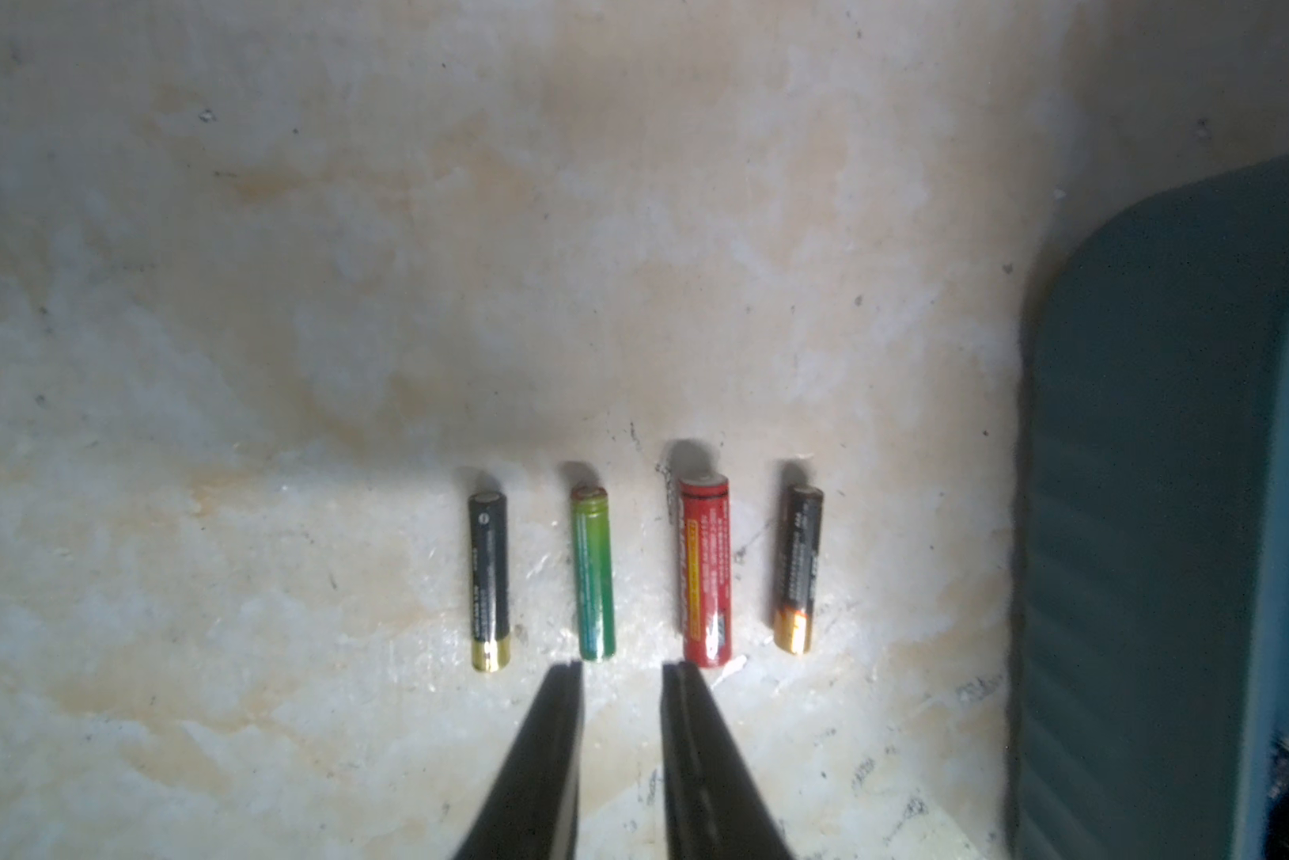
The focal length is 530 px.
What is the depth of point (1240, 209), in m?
0.10
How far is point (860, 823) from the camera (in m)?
0.17
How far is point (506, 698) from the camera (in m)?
0.15
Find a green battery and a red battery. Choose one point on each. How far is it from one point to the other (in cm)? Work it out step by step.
Green battery: pixel (589, 498), depth ≈ 13.7 cm
Red battery: pixel (705, 492), depth ≈ 13.5 cm
Offset in the image plane ≈ 3.0 cm
Depth offset = 13.7 - 13.5 = 0.2 cm
Total distance = √(offset in the image plane² + depth offset²) = √(3.0² + 0.2²) = 3.0 cm
